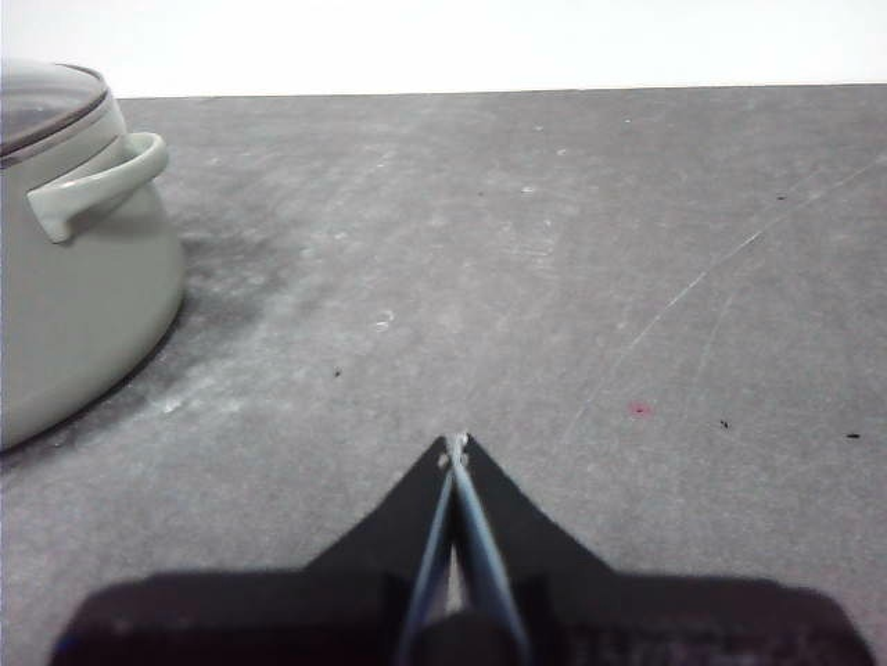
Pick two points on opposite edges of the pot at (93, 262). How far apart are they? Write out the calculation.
Real span: about 18.3 cm
Edges: (92, 72), (92, 398)
Span in the image = 398 - 72 = 326 px
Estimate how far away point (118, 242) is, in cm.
31.0
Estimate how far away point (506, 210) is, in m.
0.483
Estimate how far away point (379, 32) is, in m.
0.747
